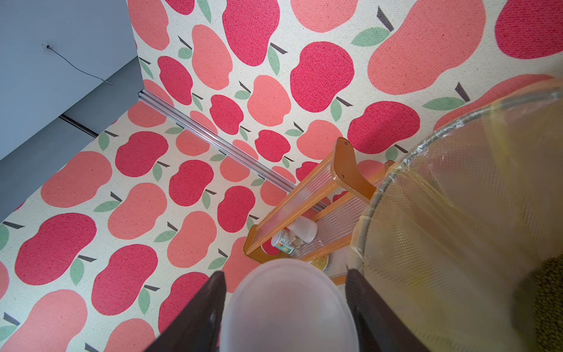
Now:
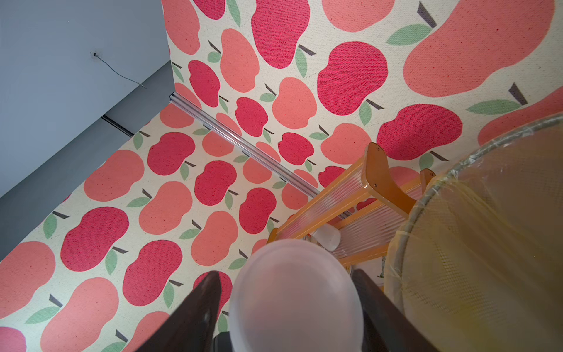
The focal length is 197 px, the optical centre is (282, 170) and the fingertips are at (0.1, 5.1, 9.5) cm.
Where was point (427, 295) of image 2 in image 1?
[386, 271]
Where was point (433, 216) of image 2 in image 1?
[391, 200]
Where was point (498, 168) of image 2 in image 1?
[440, 156]
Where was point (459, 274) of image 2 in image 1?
[413, 251]
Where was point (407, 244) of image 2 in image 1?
[369, 227]
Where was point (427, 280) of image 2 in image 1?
[385, 258]
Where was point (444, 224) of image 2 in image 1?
[400, 207]
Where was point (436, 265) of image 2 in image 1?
[393, 244]
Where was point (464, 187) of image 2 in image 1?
[415, 174]
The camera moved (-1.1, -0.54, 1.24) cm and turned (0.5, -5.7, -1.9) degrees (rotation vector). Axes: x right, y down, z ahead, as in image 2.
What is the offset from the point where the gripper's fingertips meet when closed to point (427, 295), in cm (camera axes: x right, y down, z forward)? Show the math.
Match in image 1: (386, 271)
Lens distortion: small
With the camera's turn undone = (386, 271) rotated by (-0.5, 5.7, 1.9) degrees = (409, 283)
Shift in x = 409 - 427 = -18 px
Pixels from centre = 409 - 282 = 127 px
Depth = (focal length * move right - pixels from centre * move ahead) / shift = (197 * (-1.1) - 127 * 1.24) / (-18) = (-216.7 - 157.48) / (-18) = -374.18 / (-18) = 20.8 cm
Right of the camera ~ 15.3 cm
Down from the camera ~ 12.4 cm
From the fingertips = (right, down, depth) - fingertips = (15.3, 12.4, 20.8) - (0.1, 5.1, 9.5) = (15.2, 7.3, 11.3) cm
Between the fingers? no
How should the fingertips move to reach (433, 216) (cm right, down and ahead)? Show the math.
Match in image 1: (391, 200)
Lens distortion: small
With the camera's turn undone = (391, 200) rotated by (-0.5, 5.7, 1.9) degrees = (417, 208)
Shift in x = 417 - 433 = -16 px
Pixels from centre = 417 - 282 = 135 px
Depth = (focal length * move right - pixels from centre * move ahead) / shift = (197 * (-1.1) - 135 * 1.24) / (-16) = (-216.7 - 167.4) / (-16) = -384.1 / (-16) = 24.0 cm
Right of the camera ~ 18.4 cm
Down from the camera ~ 5.3 cm
From the fingertips = (right, down, depth) - fingertips = (18.4, 5.3, 24.0) - (0.1, 5.1, 9.5) = (18.3, 0.2, 14.5) cm
Between the fingers? no
